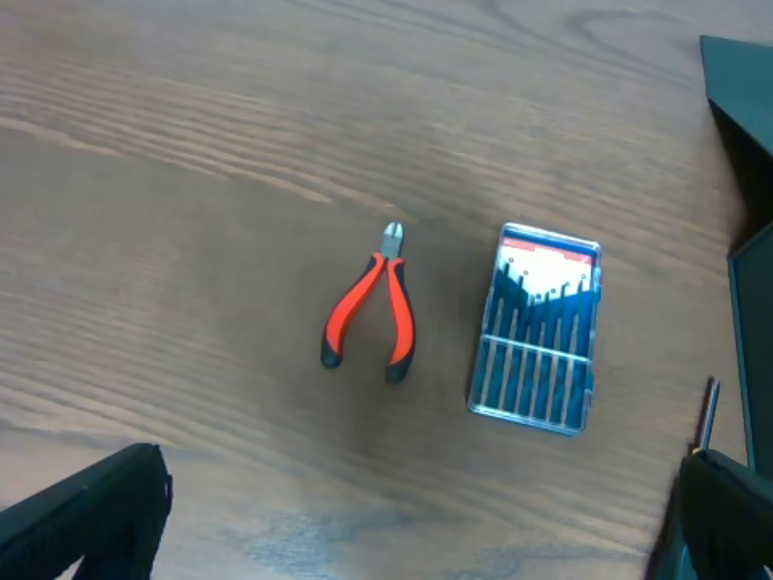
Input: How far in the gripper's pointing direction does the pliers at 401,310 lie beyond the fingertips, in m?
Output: 0.223
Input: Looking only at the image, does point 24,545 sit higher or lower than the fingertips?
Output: lower
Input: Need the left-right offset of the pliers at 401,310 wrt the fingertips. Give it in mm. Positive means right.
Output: -15
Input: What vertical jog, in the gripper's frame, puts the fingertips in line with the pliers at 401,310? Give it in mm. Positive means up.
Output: -85
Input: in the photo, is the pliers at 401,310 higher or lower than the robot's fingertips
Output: higher
